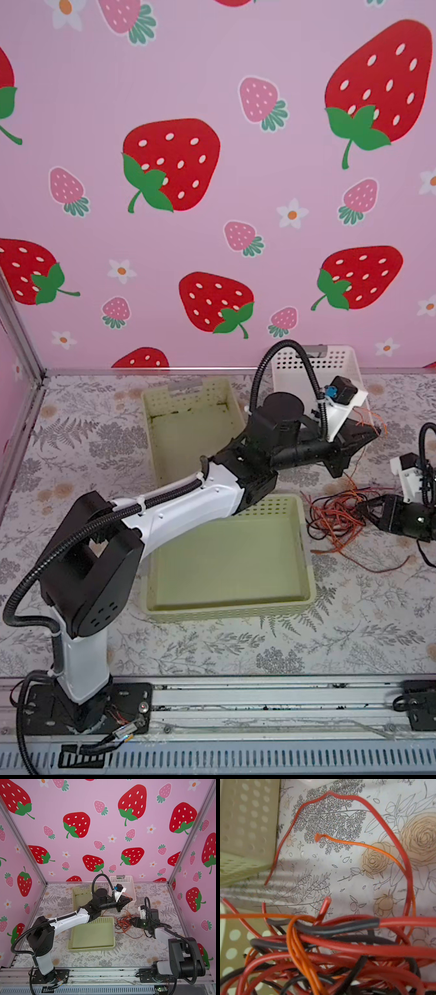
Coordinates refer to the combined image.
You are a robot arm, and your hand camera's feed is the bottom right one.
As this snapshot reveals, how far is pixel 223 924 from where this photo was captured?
170mm

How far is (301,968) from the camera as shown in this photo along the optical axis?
0.087 m

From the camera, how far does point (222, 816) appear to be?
0.242 m

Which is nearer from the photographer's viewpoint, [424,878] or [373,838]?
[424,878]

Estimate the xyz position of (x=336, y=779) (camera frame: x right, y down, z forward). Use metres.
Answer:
(0.010, -0.109, 0.220)

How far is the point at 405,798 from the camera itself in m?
0.164

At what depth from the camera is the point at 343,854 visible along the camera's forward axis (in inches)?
8.00

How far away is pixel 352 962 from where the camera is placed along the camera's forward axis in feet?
0.288

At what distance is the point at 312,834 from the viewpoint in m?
0.245

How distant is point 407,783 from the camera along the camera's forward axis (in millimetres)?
165

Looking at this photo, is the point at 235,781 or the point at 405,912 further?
the point at 235,781

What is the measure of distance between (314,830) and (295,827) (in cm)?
4.2

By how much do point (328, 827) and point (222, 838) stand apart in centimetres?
12.4

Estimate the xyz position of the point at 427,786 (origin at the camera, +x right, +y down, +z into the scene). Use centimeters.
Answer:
(7.6, -7.1, 15.3)

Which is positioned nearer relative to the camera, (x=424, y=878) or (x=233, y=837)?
(x=424, y=878)

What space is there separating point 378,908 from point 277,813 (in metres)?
0.220

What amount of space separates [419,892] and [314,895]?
0.113 meters
